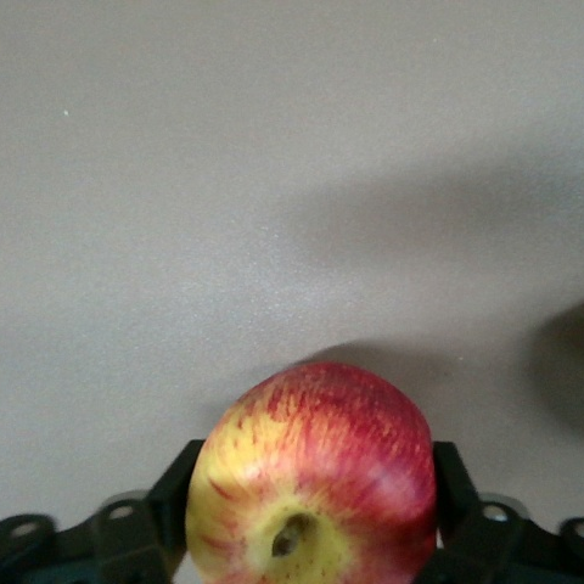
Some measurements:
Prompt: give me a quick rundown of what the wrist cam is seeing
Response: A red and yellow apple sits between two black gripper fingers at the bottom of the frame, with its stem end facing the camera. The background is a plain grey surface with some soft shadows. There's also a dark shape cut off at the right edge, can't tell what it is.

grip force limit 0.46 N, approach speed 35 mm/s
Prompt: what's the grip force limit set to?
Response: 0.46 N

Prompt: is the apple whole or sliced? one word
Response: Whole

